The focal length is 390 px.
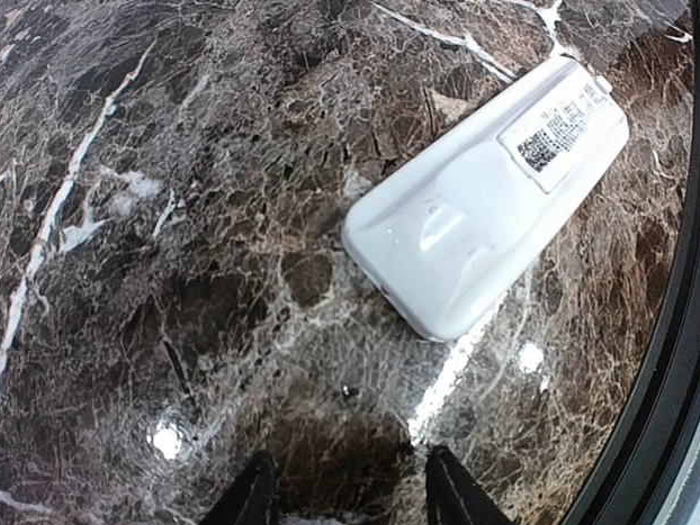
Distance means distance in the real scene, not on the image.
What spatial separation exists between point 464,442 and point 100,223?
0.460ft

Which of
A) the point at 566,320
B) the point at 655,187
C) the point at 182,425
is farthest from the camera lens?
the point at 655,187

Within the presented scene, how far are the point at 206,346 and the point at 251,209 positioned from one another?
0.147ft

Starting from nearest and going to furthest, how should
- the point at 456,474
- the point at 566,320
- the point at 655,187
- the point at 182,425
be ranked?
the point at 456,474 < the point at 182,425 < the point at 566,320 < the point at 655,187

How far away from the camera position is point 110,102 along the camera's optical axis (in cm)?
12.2

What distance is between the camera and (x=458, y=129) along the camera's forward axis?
11.7 centimetres

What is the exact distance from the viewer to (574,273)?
127 mm

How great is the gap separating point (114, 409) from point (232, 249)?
6.5 cm

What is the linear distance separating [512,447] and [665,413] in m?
0.083

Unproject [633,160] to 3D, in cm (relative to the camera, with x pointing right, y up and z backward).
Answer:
(13.4, 4.8, -14.5)

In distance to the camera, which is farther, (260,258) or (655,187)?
(655,187)

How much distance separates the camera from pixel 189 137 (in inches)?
4.81

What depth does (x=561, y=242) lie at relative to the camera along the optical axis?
0.424ft

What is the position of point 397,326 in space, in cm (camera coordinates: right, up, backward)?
(1.5, -2.0, -11.6)

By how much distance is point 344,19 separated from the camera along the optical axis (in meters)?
0.141

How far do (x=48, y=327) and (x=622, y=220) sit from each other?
0.737ft

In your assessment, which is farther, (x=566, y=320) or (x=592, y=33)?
(x=592, y=33)

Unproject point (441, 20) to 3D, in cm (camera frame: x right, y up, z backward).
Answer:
(4.2, 10.9, -14.8)

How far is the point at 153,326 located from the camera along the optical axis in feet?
0.353

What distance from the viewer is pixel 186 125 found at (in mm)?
123

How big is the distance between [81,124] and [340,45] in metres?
0.108

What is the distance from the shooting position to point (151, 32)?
0.131 meters

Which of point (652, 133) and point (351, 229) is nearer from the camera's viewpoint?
point (351, 229)
